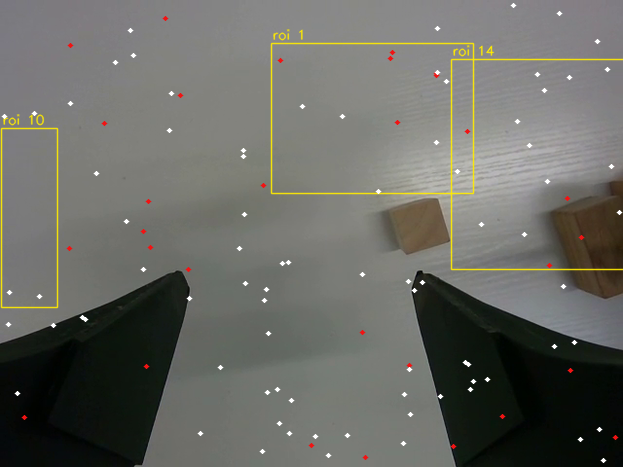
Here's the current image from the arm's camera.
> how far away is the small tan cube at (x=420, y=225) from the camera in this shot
approximately 24.4 centimeters
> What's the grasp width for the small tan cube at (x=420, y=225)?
approximately 3.1 centimeters
